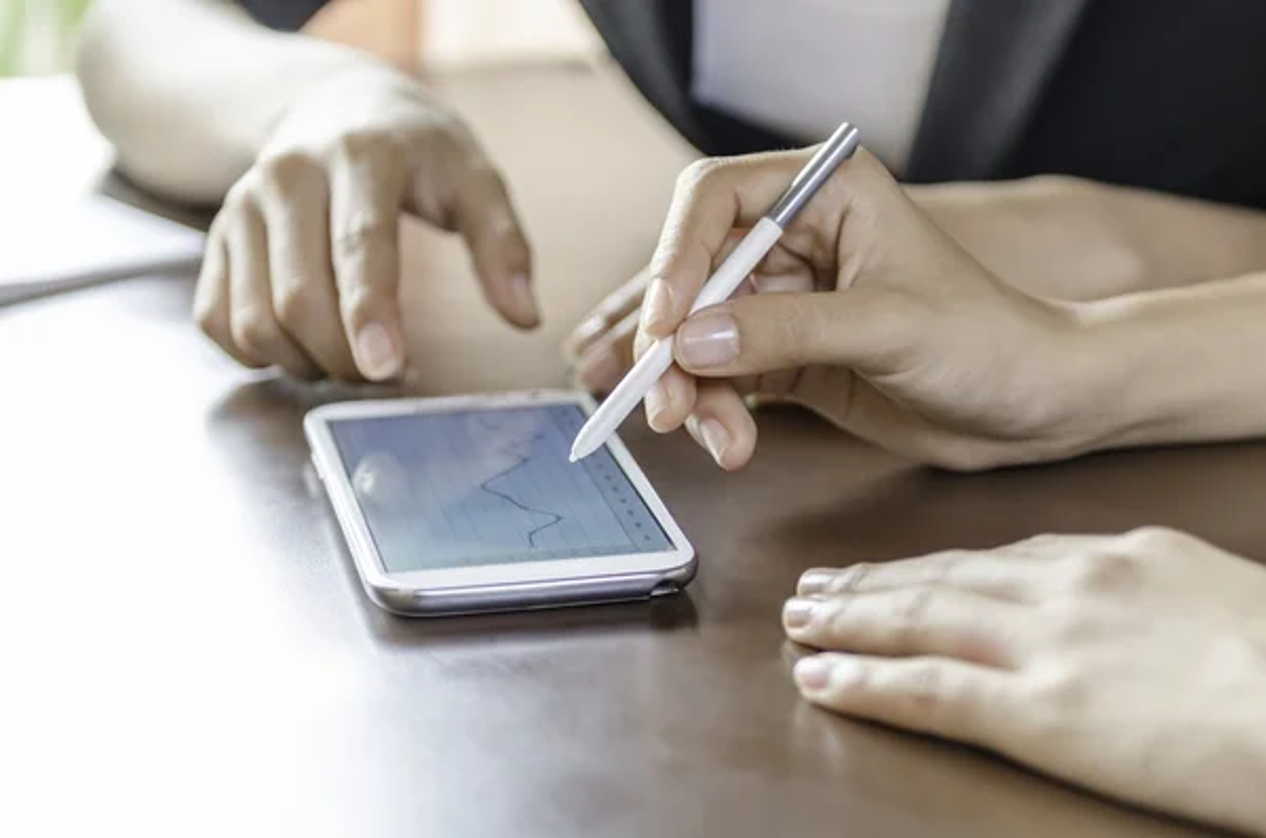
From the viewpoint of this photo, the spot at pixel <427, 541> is 0.574 m away.
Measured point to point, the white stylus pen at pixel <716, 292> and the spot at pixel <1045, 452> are 0.103 m apart.
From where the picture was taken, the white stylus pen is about 0.607 m away.
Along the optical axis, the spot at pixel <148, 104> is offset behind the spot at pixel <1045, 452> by 0.219 m.
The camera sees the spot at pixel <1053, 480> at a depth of 0.642 m.
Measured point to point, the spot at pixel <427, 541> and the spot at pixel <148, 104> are 0.345 m apart.
